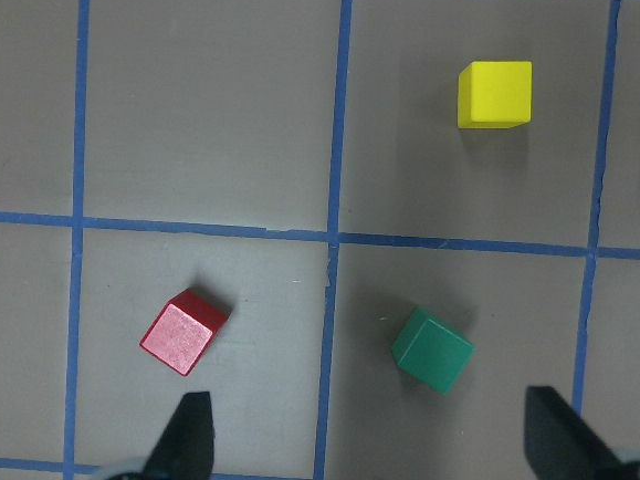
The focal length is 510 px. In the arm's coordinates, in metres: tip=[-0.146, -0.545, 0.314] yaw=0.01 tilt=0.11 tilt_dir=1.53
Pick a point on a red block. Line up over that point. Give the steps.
Red block: pixel (187, 324)
Spot straight below the gripper: (339, 275)
Gap right in the picture: about -0.129 m
Gap up in the picture: about -0.032 m
Picture right, in the arm's axes = (cos(yaw), sin(yaw)) = (cos(0.01), sin(0.01)) = (1.000, 0.010)
Picture up, in the arm's axes = (-sin(yaw), cos(yaw)) = (-0.010, 1.000)
Move = gap right * picture right + gap up * picture up = -0.129 * (1.000, 0.010) + (-0.032) * (-0.010, 1.000) = (-0.129, -0.033) m
Goal = tip + move = (-0.146, -0.545) + (-0.129, -0.033) = (-0.275, -0.578) m
Distance to move = sqrt((-0.129)^2 + (-0.033)^2) = 0.133 m
Lined up to begin with (within 0.02 m)? 0.133 >= 0.02, so no
